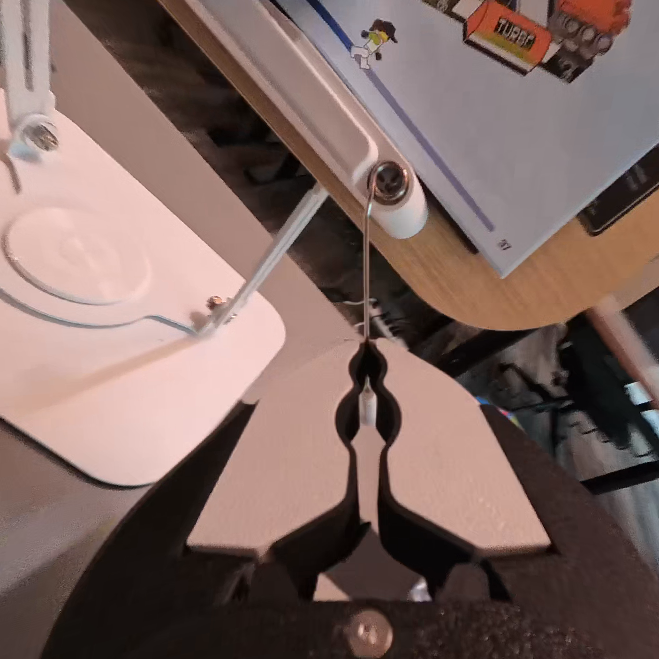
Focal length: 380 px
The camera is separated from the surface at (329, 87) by 3.9 inches.
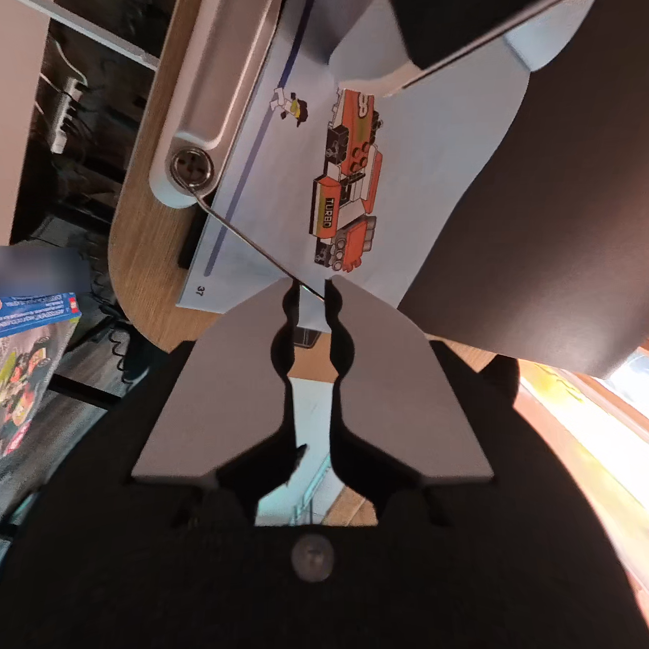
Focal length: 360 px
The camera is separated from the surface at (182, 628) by 1.8 inches.
